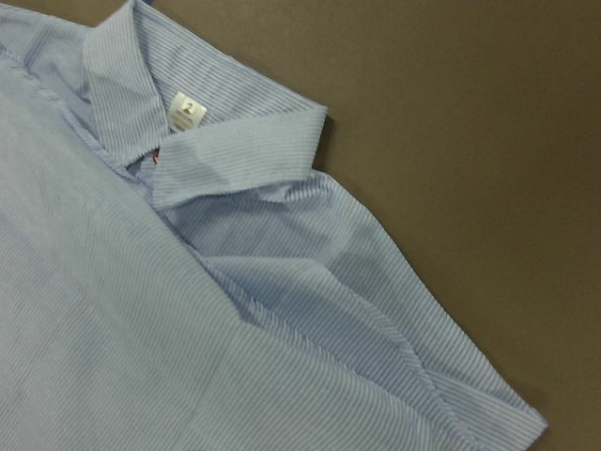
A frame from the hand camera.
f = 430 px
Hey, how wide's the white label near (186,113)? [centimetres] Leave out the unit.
2.1

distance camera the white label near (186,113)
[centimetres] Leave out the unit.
27.6

